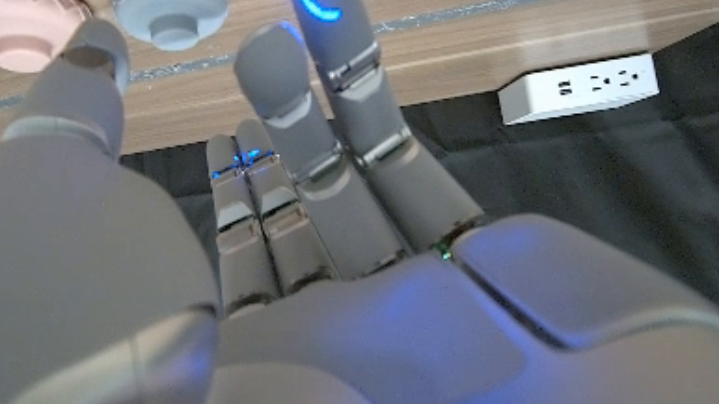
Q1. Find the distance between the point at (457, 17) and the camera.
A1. 33.0 cm

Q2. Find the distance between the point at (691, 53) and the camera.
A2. 61.3 cm

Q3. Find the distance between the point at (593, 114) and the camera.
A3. 61.3 cm

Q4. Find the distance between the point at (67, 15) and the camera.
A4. 17.6 cm

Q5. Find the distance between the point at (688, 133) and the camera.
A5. 61.5 cm

